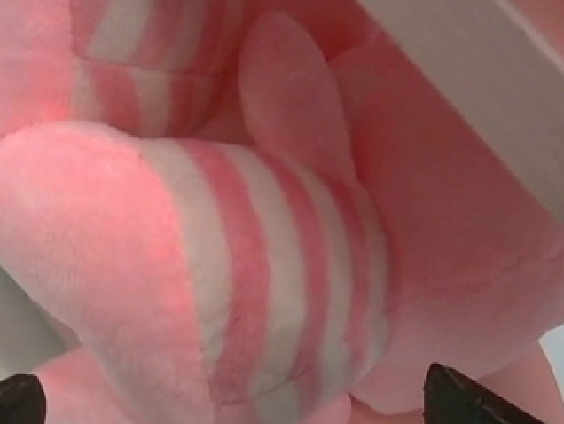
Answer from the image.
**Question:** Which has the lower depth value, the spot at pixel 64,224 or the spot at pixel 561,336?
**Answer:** Should be the spot at pixel 64,224.

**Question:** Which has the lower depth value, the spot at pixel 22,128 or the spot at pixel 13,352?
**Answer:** Should be the spot at pixel 22,128.

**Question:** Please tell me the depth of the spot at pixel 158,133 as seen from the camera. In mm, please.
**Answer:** Approximately 176 mm.

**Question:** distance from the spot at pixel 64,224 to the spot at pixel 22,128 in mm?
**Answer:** 29 mm or so.

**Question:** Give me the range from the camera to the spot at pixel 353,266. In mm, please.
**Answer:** It's roughly 170 mm from the lens.

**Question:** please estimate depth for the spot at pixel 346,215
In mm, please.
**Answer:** It's roughly 176 mm from the lens.

